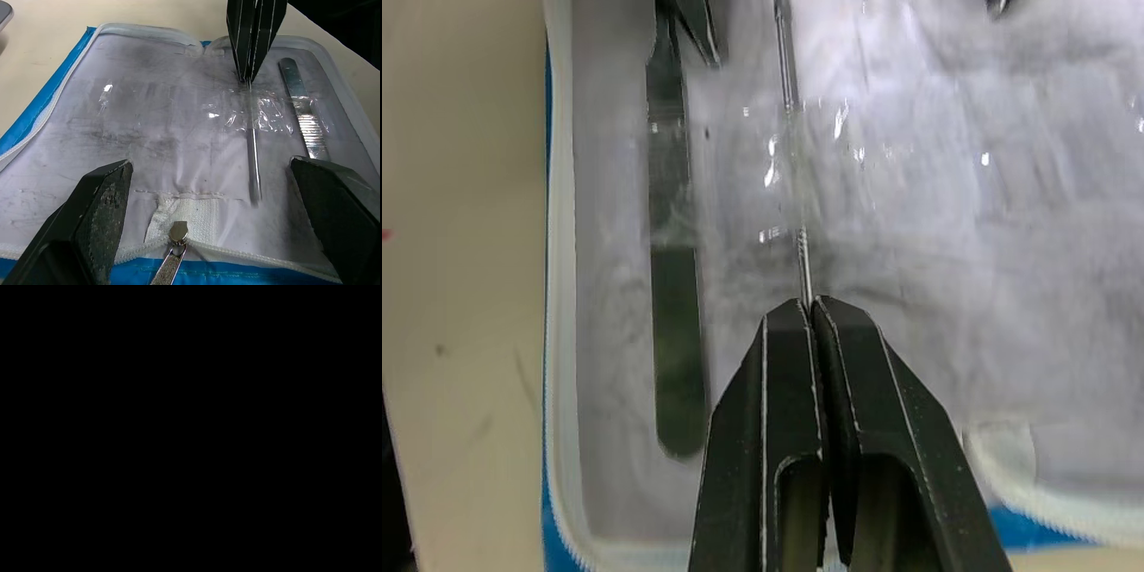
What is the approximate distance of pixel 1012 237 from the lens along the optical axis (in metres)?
0.103

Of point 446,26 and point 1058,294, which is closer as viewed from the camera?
point 1058,294

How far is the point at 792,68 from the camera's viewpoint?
11.5 centimetres

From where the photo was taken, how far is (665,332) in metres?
0.104

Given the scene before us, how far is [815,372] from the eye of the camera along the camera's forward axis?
0.070m

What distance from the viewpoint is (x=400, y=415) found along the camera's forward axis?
108 millimetres

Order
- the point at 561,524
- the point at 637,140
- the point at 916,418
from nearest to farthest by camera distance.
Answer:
the point at 916,418 < the point at 561,524 < the point at 637,140

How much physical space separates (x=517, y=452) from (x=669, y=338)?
4.3 centimetres

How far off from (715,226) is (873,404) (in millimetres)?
59

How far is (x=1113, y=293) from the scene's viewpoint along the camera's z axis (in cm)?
10.0

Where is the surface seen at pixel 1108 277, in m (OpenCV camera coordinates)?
(0.075, -0.001, 0.100)

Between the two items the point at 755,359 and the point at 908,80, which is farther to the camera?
the point at 908,80

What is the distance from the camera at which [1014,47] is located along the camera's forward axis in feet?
0.371

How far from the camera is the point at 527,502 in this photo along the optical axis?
4.02 inches

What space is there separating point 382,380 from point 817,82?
0.127m

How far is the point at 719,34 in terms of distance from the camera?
11.8cm

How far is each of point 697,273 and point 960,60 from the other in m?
0.083

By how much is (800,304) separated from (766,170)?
0.109 ft

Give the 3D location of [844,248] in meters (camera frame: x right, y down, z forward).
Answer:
(0.018, -0.008, 0.105)

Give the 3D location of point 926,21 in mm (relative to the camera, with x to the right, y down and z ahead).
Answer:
(41, -66, 116)

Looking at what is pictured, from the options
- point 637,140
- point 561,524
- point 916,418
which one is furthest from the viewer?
point 637,140

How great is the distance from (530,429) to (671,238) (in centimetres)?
5.4
